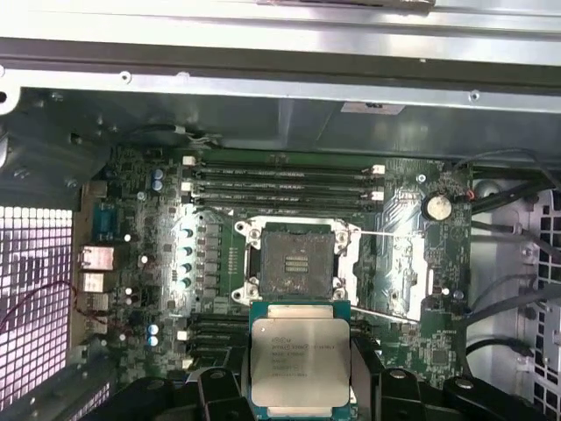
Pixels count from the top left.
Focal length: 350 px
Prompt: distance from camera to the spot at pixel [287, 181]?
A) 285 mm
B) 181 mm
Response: A

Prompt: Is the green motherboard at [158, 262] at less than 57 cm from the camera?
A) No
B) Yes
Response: B

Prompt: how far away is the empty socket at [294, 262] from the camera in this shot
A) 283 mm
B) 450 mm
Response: A

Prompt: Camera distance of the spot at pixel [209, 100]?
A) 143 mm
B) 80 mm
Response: A

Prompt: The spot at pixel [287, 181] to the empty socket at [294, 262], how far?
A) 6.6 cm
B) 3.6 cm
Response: A

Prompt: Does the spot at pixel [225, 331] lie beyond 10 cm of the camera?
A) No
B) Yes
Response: B

